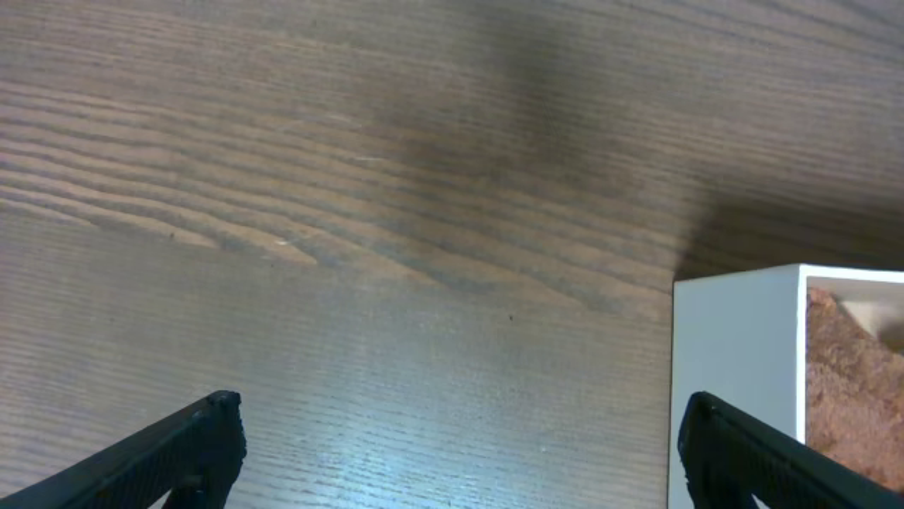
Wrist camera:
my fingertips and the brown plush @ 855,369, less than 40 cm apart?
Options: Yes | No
Yes
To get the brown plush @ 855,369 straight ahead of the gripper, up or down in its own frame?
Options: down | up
down
